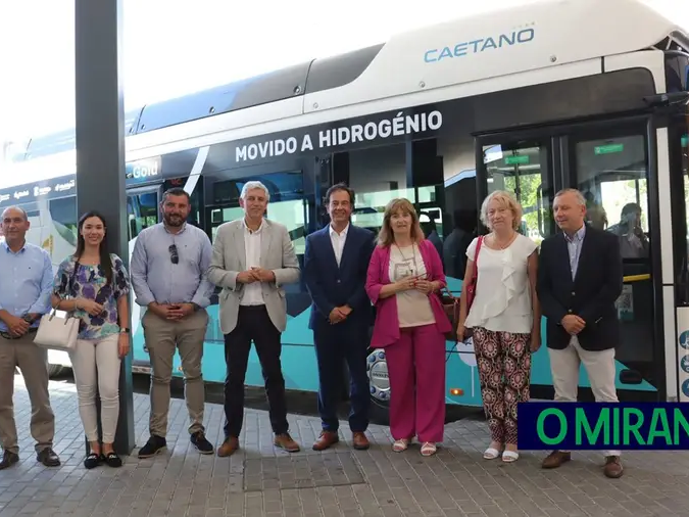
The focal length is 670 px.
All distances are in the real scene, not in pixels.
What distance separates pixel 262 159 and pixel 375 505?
362cm

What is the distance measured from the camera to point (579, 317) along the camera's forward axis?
4402 millimetres

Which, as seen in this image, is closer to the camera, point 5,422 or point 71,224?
point 5,422

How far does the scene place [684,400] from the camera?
4554 millimetres

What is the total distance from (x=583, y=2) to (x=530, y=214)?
1.58m

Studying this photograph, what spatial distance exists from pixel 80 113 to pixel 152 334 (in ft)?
6.01

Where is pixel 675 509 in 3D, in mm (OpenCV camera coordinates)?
(1879, 1425, 3870)

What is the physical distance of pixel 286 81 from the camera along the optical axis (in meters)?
6.52

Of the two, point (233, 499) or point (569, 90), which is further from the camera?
point (569, 90)

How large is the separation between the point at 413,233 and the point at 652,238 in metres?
1.64

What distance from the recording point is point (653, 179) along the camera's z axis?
4.65 metres

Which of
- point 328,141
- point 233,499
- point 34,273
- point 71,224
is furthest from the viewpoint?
point 71,224

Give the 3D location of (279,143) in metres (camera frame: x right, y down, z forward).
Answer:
(-0.63, -1.10, 6.38)

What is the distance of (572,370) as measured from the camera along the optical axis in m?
4.57

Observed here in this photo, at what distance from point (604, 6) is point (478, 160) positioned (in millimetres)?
1388

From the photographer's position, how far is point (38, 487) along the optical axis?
14.4ft

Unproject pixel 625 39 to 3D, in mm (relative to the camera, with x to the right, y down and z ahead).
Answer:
(1966, -1535, 4760)

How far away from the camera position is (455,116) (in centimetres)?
537

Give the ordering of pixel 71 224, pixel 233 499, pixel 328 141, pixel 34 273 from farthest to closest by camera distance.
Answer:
1. pixel 71 224
2. pixel 328 141
3. pixel 34 273
4. pixel 233 499

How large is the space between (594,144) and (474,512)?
270cm

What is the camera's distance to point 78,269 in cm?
469

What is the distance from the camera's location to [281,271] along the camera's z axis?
4.97m

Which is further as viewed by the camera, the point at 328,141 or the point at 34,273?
the point at 328,141
